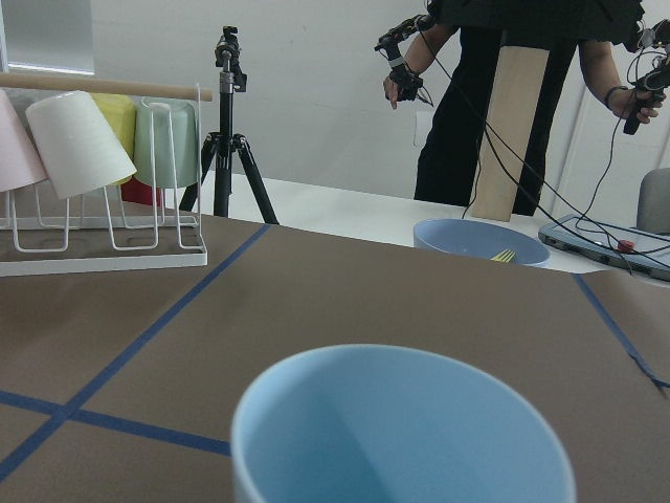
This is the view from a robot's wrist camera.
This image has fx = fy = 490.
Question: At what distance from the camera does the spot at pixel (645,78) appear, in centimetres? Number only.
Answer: 110.7

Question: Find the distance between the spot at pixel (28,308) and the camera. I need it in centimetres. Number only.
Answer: 40.1

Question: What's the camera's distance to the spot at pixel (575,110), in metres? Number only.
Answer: 2.276

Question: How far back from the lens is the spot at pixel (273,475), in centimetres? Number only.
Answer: 16.3

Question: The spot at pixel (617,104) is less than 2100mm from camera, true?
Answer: Yes.

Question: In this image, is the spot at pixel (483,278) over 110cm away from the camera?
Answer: No.

